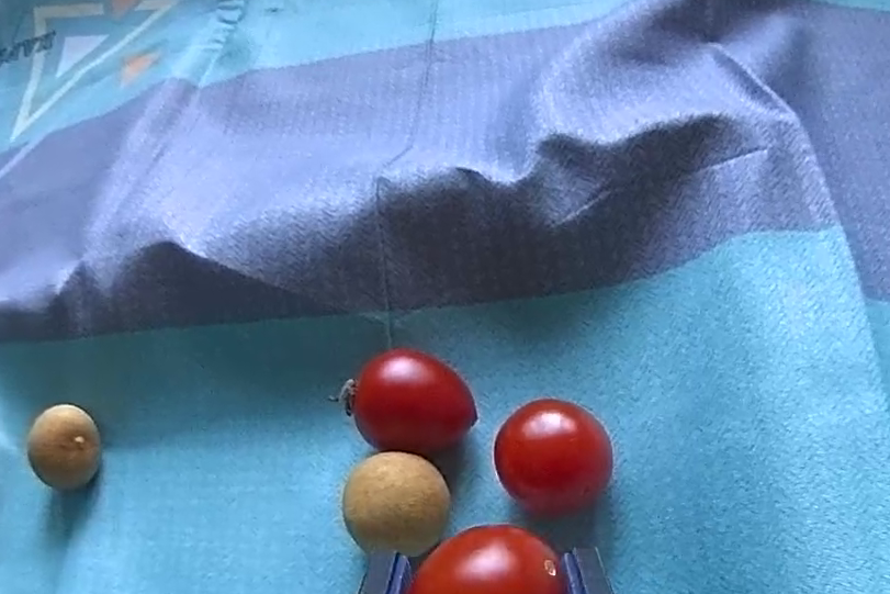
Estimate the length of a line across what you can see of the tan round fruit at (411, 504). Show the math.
Physical span ≈ 2.7 cm
Edges: (340, 501), (451, 507)
Apparent span = √((451 − 340)² + (507 − 501)²) = 111 px
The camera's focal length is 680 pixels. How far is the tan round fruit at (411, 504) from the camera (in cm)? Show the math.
Depth = focal length × physical span ÷ apparent span = 680 × 2.7 ÷ 111 = 16.5 cm
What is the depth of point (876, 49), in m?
0.226
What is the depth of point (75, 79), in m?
0.328
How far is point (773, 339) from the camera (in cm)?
14.4
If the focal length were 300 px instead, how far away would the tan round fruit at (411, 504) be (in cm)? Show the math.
Depth = focal length × physical span ÷ apparent span = 300 × 2.7 ÷ 111 = 7.3 cm
